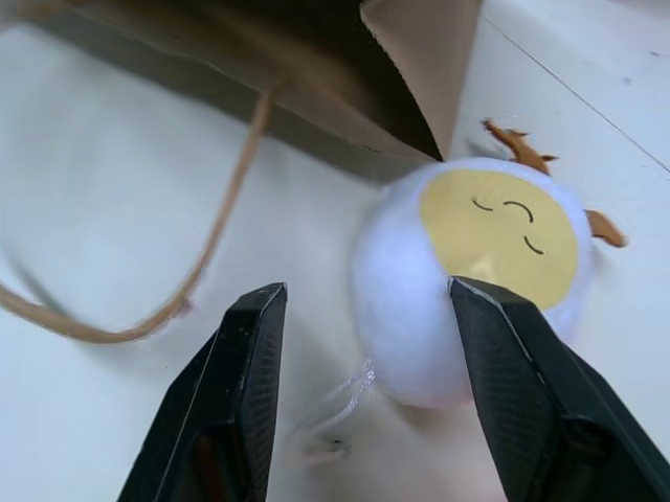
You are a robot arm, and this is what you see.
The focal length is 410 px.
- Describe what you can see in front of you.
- A round white plush toy with a yellow face and brown antler-like bits sits between my dark gripper fingers on a pale surface, beside an open brown container with a looped tan handle.
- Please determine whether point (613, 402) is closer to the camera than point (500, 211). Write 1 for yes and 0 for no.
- 1
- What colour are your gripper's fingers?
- Black
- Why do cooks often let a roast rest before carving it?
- Resting helps the meat hold on to its juices when it is cut.
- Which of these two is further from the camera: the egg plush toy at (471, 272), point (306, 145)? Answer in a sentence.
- Of the egg plush toy at (471, 272) and point (306, 145), the more remote from the camera is point (306, 145).
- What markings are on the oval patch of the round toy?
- Three small, dark curved lines
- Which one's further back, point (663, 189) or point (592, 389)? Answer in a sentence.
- Depth comparison of point (663, 189) and point (592, 389): the farther is point (663, 189).
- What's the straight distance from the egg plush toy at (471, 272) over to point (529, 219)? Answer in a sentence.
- The segment joining the egg plush toy at (471, 272) and point (529, 219) has a length of 30mm.
